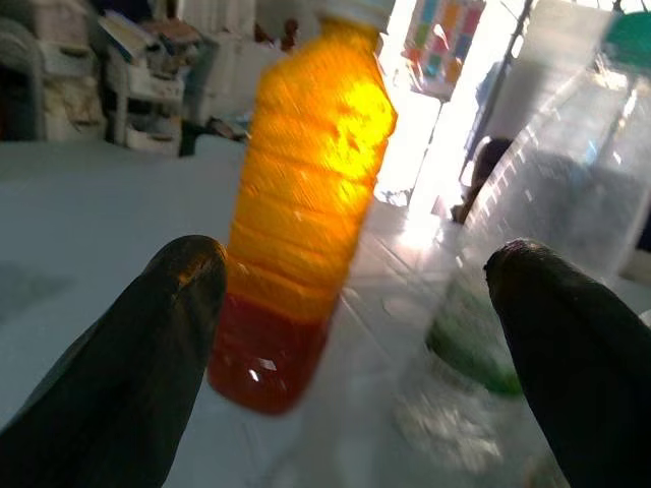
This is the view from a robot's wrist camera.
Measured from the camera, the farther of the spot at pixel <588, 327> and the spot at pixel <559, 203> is the spot at pixel <559, 203>.
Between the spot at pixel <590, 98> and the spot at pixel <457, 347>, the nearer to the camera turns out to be the spot at pixel <590, 98>.
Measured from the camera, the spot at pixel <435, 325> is 19.3 centimeters away.
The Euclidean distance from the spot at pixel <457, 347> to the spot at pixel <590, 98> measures 10.8 centimeters.
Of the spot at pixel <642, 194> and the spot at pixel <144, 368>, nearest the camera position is the spot at pixel <144, 368>.
